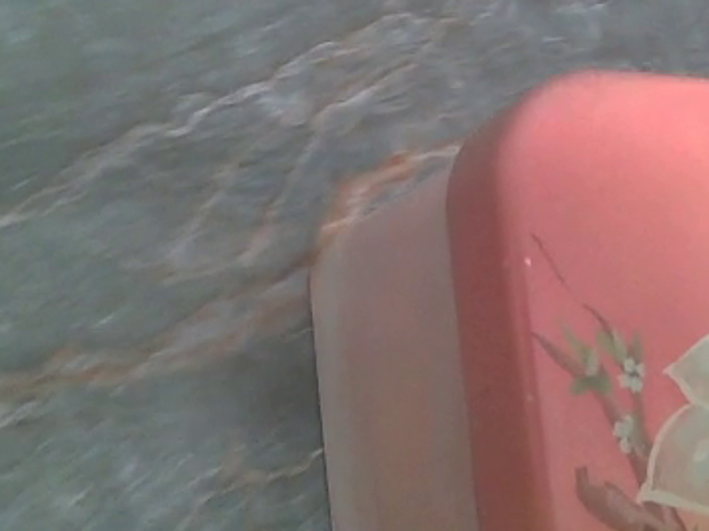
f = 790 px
1. Work out which of point (305, 331) and point (591, 1) is closer to the camera.
point (305, 331)
2. Work out which of point (463, 23) and point (17, 377) is closer to the camera.
point (17, 377)
3. Point (451, 131) is how far from the camera? [metres] Leave out the unit.
0.175
4. What's the z-distance of point (415, 59) from the camera? [metres] Leave out the unit.
0.175
5. Need depth of point (471, 79) from the camera. [metres] Leave out the unit.
0.179
